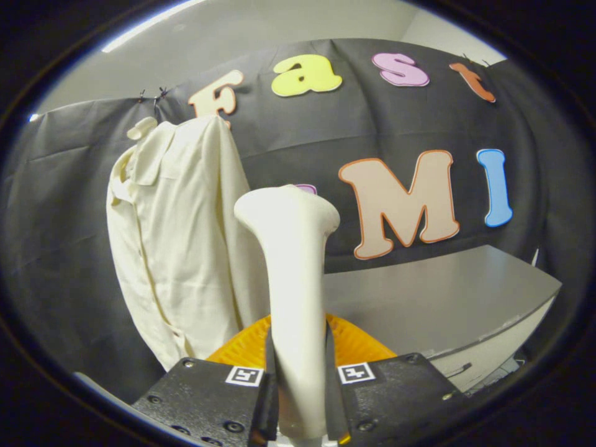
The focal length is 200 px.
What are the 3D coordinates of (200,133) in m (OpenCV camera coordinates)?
(-0.139, -0.149, 0.240)

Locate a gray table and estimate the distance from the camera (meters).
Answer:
[434, 298], 0.252 meters

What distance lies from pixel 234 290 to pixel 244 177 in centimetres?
17.7

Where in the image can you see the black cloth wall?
(56,205)

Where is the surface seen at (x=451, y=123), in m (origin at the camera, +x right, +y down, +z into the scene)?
(0.465, -0.363, 0.411)

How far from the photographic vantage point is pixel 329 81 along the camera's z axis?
46.9cm

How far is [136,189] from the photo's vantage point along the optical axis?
0.262 metres

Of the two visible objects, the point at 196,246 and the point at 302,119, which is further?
the point at 302,119

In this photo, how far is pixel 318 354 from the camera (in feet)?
0.294

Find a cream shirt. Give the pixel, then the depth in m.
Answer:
[180,242], 0.239 m

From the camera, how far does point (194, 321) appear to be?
0.799 feet

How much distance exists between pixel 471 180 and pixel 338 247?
487mm

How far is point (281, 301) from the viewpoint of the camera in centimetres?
10.9

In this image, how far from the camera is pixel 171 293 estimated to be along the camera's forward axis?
0.253 m

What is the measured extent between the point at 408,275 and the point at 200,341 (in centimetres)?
40.8

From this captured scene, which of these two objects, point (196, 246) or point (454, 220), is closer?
point (196, 246)

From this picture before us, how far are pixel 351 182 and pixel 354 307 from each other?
35.2 cm

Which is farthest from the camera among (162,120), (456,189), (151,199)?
(162,120)

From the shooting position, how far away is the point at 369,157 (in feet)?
1.606

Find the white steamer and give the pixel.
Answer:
(292, 261)

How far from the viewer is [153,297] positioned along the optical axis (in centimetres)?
27.0

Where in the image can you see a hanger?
[141, 129]
